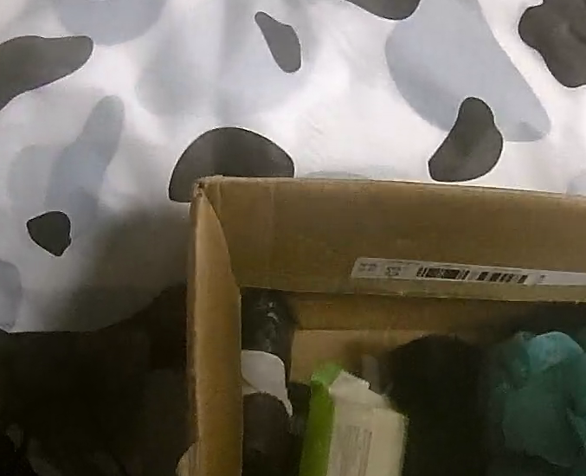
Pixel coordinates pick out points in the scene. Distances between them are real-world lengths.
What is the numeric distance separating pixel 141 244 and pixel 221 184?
74 mm

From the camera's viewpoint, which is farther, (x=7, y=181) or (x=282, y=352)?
(x=282, y=352)

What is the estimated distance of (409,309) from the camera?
33.7 centimetres

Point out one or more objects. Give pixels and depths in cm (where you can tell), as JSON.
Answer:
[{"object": "spotted blanket", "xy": [213, 8], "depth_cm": 27.3}, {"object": "wipes pack", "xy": [351, 475], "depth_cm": 27.7}, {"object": "cardboard box", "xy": [213, 414]}]

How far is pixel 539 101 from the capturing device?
0.29m

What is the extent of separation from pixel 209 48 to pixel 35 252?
0.12m

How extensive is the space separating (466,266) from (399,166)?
51mm

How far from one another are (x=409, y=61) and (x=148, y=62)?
113mm

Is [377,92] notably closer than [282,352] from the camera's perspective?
Yes

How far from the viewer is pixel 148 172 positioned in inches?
10.31

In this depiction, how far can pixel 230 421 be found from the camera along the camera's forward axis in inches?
9.36

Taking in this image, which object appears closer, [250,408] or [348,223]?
[348,223]

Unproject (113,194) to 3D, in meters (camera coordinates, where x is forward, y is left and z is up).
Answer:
(0.266, 0.075, 0.020)

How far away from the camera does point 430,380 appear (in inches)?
12.65

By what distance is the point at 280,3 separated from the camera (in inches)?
10.97

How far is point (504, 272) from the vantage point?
0.28 meters

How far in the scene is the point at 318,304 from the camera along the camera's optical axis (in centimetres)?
33.2

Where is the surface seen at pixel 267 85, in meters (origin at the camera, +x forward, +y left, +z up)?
(0.267, 0.010, 0.065)
